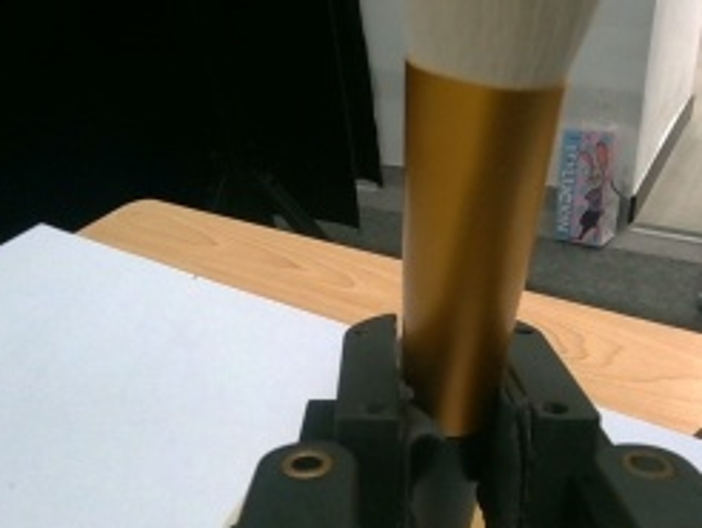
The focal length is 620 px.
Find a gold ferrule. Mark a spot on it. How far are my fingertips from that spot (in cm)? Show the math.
Where the fingertips would meet: pixel (430, 378), depth ≈ 11.2 cm
Gold ferrule: pixel (480, 127), depth ≈ 6.0 cm
Ahead = object depth - fingertip depth = 6.0 - 11.2 = -5.2 cm
Right of the fingertips ≈ 0.1 cm
Down from the fingertips ≈ -2.8 cm
Straight-line distance = sqrt(ahead^2 + right^2 + down^2) = sqrt((-5.2)^2 + 0.1^2 + (-2.8)^2) = 5.9 cm
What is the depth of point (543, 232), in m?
1.621
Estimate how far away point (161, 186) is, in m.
1.352
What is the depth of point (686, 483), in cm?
6.8
